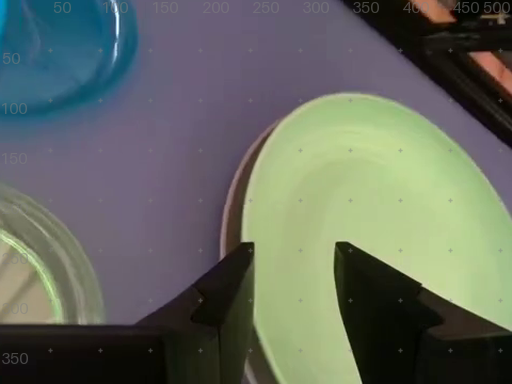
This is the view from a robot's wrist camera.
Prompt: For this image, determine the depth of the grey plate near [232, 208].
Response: roughly 20.5 centimetres

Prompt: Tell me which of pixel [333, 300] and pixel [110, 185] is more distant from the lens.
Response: pixel [333, 300]

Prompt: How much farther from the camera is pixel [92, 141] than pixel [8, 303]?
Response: roughly 4.4 centimetres

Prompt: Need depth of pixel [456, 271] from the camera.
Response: roughly 27.5 centimetres

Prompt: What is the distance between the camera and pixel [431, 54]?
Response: roughly 38.7 centimetres

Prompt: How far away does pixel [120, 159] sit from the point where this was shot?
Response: roughly 20.2 centimetres

